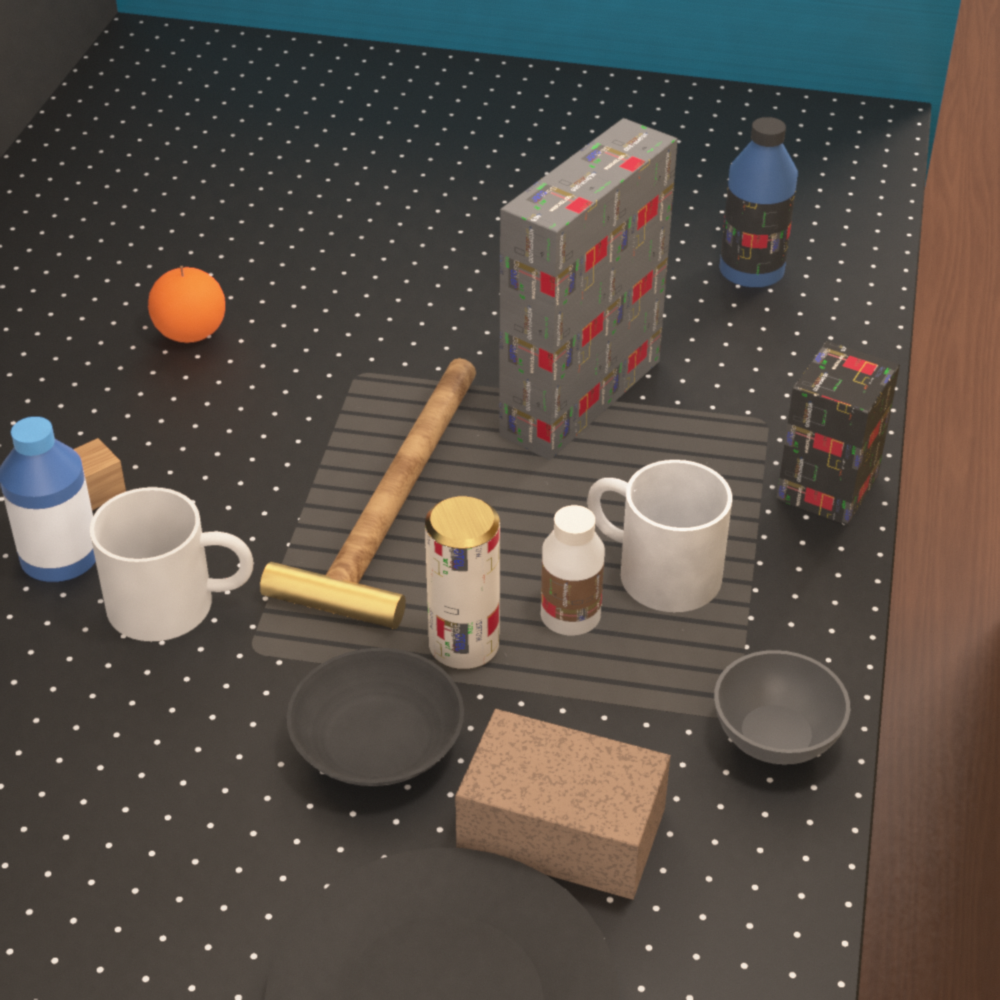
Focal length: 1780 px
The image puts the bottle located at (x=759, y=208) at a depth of one hundred sixty-four centimetres.
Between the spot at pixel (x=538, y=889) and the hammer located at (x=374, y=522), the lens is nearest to the spot at pixel (x=538, y=889).
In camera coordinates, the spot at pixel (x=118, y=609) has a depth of one hundred thirty-four centimetres.
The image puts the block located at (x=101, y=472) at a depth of one hundred forty-five centimetres.
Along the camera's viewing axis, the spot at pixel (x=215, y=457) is one hundred fifty-one centimetres out.
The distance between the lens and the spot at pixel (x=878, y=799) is two hundred twenty-one centimetres.
